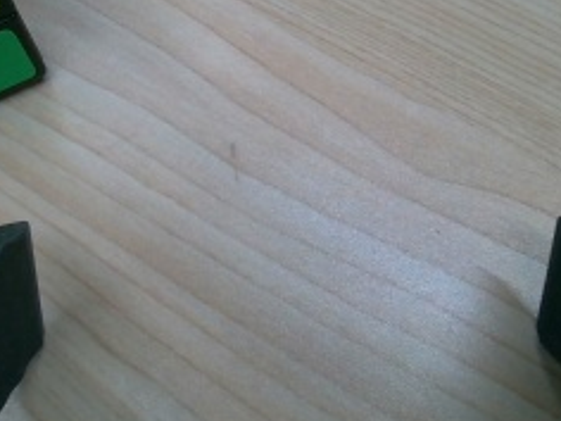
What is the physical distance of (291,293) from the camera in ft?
0.330

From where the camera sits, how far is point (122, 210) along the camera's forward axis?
106 mm

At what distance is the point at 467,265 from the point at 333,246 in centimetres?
2.6

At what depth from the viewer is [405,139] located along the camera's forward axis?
0.387 ft

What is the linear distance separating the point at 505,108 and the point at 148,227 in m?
0.085

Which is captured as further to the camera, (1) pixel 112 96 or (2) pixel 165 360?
(1) pixel 112 96

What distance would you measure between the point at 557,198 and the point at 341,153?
0.046 metres

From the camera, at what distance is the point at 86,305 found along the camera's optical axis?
3.80 inches

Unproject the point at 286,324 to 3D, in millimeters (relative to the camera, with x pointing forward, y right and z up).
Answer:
(98, 1, -21)

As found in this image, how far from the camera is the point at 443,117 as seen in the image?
0.121 meters

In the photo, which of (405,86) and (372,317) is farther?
(405,86)

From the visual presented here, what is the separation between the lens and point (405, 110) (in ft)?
0.398

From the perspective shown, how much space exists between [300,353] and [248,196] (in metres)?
0.034

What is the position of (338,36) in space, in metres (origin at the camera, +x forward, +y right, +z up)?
(0.131, 0.014, 0.044)

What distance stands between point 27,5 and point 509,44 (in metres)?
0.124

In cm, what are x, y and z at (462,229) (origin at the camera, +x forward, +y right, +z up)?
(10.9, 3.7, -0.4)

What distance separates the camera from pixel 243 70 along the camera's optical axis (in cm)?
12.4

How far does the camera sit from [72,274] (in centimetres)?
9.9

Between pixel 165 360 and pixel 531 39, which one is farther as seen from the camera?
pixel 531 39

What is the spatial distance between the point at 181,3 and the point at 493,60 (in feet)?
0.261

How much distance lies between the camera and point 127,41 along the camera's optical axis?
0.126 meters
